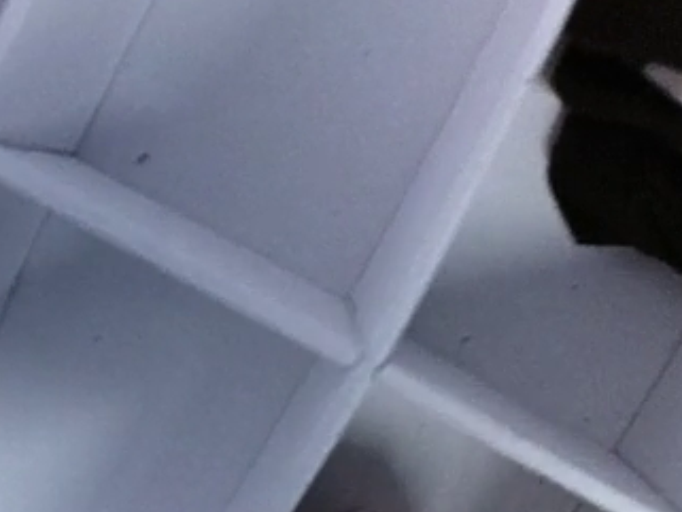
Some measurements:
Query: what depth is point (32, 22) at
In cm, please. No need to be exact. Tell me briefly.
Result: The camera sees point (32, 22) at a depth of 8 centimetres.
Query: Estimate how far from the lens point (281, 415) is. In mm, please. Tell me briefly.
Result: Point (281, 415) lies at roughly 127 millimetres from the camera.
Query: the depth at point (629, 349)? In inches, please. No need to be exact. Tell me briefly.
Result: The camera is separated from point (629, 349) by 5 inches.
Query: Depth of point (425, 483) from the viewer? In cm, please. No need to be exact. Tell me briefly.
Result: The camera sees point (425, 483) at a depth of 13 centimetres.
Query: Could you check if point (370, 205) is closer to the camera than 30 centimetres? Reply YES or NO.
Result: YES
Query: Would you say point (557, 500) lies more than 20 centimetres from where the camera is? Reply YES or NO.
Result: NO
